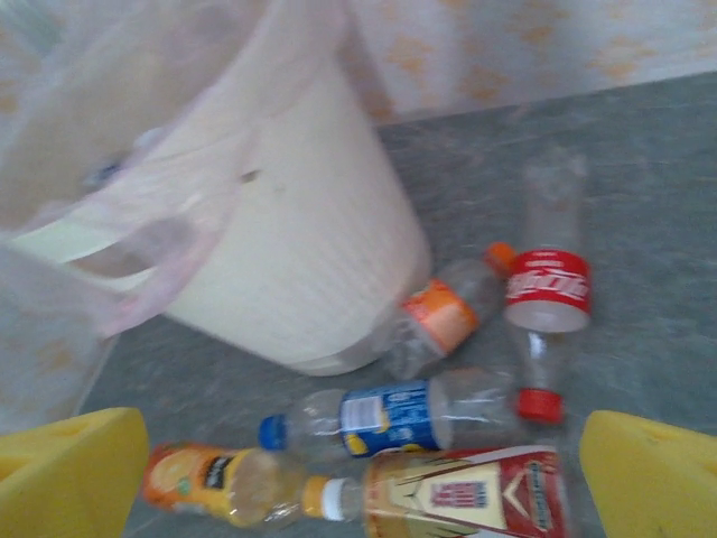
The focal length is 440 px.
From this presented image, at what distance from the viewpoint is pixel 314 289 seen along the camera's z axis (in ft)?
1.033

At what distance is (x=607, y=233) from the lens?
39.5 centimetres

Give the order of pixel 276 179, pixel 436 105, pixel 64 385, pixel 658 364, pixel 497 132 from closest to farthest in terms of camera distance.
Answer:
pixel 276 179 < pixel 658 364 < pixel 497 132 < pixel 436 105 < pixel 64 385

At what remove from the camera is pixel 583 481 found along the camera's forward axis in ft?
1.022

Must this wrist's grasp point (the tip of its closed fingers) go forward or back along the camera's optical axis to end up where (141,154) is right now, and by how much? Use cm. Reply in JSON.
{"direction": "forward", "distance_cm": 11.2}

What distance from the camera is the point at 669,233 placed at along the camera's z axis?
14.57 inches

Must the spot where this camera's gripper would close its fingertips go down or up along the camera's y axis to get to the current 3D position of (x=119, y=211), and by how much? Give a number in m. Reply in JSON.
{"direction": "up", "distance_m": 0.061}

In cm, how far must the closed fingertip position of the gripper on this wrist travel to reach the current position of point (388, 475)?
25.1

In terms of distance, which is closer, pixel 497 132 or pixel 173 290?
pixel 173 290

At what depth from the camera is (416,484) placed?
301 mm

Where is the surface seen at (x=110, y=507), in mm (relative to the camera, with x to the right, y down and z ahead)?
(-48, 46, 82)

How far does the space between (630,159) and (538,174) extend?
84mm

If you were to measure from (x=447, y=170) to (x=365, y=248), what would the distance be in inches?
9.30

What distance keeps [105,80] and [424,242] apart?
0.327 m

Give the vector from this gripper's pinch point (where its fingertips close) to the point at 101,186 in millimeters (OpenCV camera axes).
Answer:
(-125, -73, 114)

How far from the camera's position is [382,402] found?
34.8 cm

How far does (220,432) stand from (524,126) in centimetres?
48.9

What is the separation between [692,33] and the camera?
40.7 centimetres

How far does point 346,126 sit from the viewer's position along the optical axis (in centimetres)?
29.5

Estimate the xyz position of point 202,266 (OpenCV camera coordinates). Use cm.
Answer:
(-9.3, 0.0, 25.2)

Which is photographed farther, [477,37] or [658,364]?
[477,37]

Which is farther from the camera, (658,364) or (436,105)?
(436,105)

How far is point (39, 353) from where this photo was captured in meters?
0.649

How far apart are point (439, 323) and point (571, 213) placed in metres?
0.165

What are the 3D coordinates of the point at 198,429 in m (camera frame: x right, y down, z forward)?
(-0.188, 0.188, 0.498)

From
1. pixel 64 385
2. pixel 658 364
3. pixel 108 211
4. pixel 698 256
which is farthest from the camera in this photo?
pixel 64 385

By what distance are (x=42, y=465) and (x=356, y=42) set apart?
54.3cm
